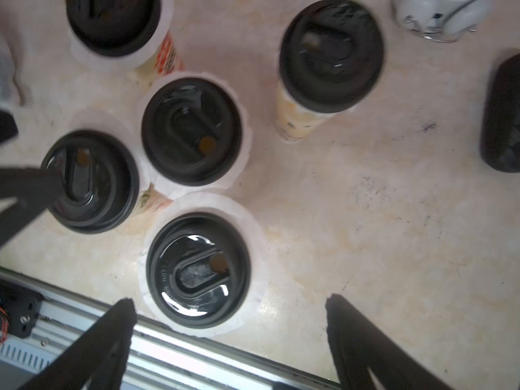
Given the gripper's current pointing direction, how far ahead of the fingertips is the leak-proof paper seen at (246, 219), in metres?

Around 0.099 metres.

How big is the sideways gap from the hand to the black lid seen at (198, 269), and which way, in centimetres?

Left 2.6 centimetres.

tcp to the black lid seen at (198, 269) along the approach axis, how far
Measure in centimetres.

Around 6.9 centimetres.

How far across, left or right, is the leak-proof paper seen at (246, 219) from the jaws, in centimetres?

Right 1.5 centimetres.

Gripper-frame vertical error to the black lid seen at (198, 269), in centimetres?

Down 4.3 centimetres.

